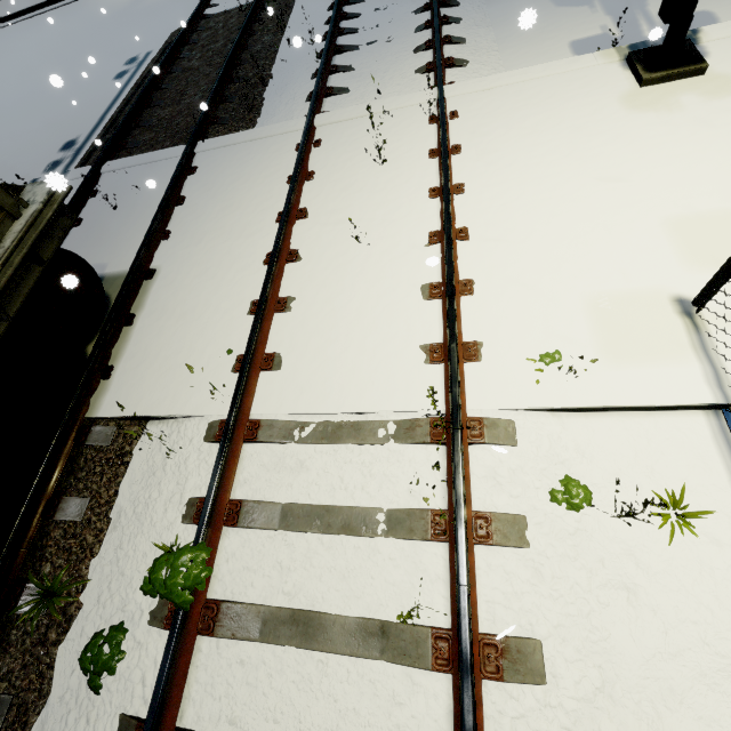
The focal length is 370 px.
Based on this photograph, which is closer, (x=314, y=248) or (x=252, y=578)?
(x=252, y=578)

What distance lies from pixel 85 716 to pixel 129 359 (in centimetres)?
330

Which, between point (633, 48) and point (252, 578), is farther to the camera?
point (633, 48)

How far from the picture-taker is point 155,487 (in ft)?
11.9

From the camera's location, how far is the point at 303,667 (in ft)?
8.63

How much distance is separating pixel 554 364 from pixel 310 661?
3019mm

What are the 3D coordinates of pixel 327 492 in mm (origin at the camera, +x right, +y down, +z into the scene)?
(-333, 1109, 3184)

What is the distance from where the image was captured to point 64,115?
985cm

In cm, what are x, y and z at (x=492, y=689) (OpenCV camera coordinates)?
(81, 205, 232)

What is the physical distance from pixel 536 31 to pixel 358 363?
7.04 m

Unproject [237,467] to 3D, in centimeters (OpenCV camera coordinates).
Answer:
(-120, 95, 340)

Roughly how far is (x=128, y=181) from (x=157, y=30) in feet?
29.8

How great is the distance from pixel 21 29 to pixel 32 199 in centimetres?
2216

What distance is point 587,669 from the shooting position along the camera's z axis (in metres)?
2.31

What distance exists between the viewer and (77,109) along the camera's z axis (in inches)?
389

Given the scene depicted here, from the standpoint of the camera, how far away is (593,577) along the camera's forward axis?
2.54 m

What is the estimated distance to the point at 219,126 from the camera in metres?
6.98

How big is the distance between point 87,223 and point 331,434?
241 inches

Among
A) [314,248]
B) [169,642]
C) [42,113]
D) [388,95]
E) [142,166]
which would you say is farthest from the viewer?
[42,113]

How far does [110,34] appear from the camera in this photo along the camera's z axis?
12625 mm

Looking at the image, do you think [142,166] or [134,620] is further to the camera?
[142,166]

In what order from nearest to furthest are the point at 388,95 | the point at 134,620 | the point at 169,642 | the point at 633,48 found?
the point at 169,642 < the point at 134,620 < the point at 633,48 < the point at 388,95

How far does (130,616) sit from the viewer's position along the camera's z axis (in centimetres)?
309
